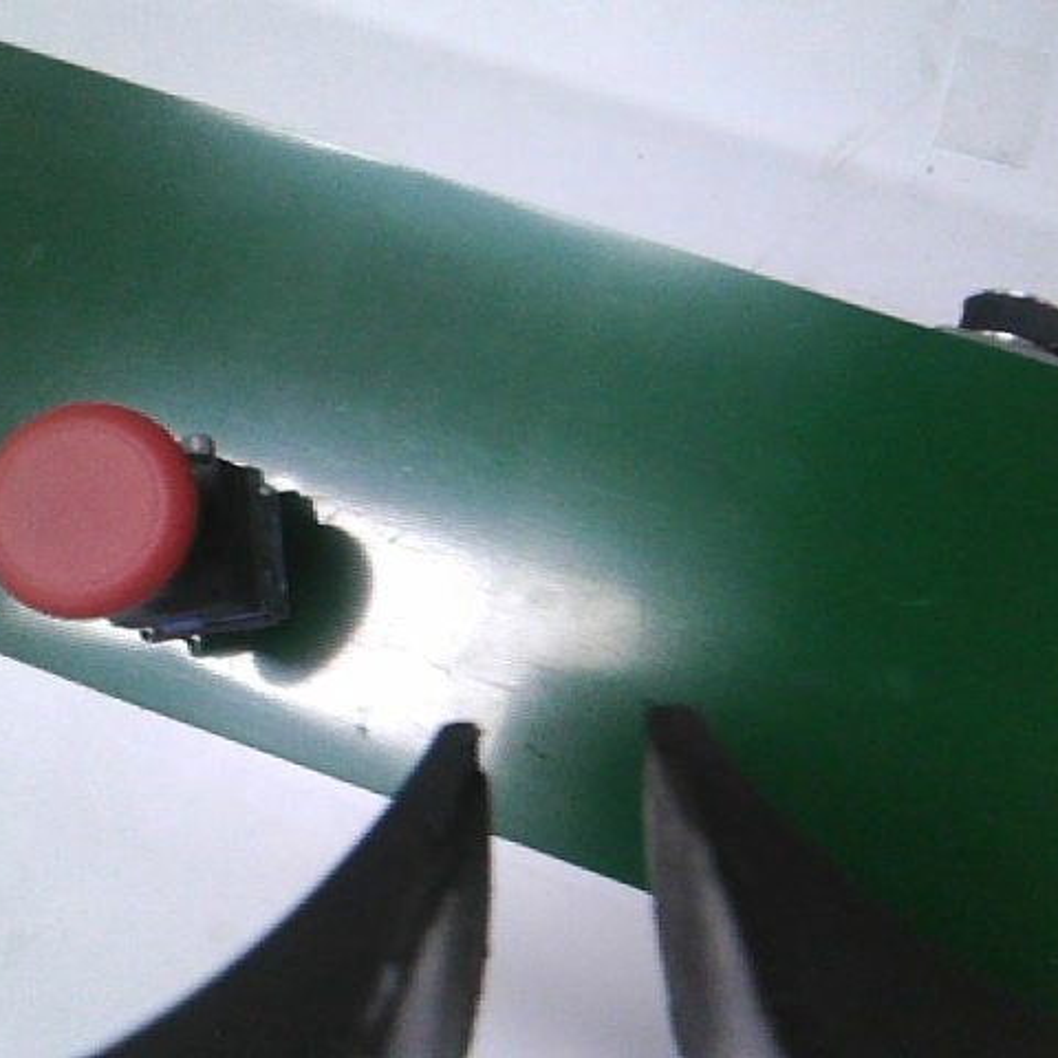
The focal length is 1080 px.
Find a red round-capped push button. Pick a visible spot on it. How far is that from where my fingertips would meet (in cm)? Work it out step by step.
Where the fingertips would meet: at (585, 801), depth ≈ 11.7 cm
Red round-capped push button: at (87, 497), depth ≈ 18.3 cm
Ahead = object depth - fingertip depth = 18.3 - 11.7 = 6.6 cm
Right of the fingertips ≈ -8.2 cm
Down from the fingertips ≈ -3.3 cm
Straight-line distance = √(ahead² + right² + down²) = √(6.6² + (-8.2)² + (-3.3)²) = 11.0 cm
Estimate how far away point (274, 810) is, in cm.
31.9
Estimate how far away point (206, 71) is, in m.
0.356
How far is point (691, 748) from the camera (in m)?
0.112
